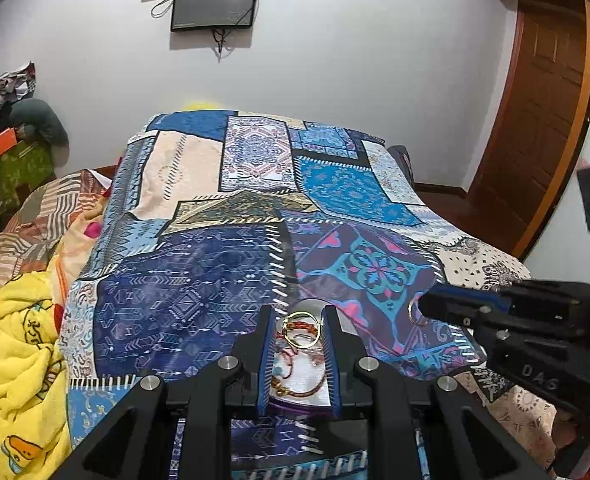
The camera depth at pixel [283, 450] is 5.3in.
The distance between the lens and pixel [452, 80] is 51.1in.
Looking through the camera, pixel [219, 269] is about 9.8in away.
Pixel [184, 321] appears at a camera distance of 8.0in.
Between pixel [382, 441] and pixel [297, 84], the object deeper in the scene is pixel [297, 84].
Pixel [313, 413] lies at roughly 5.6in from the camera.
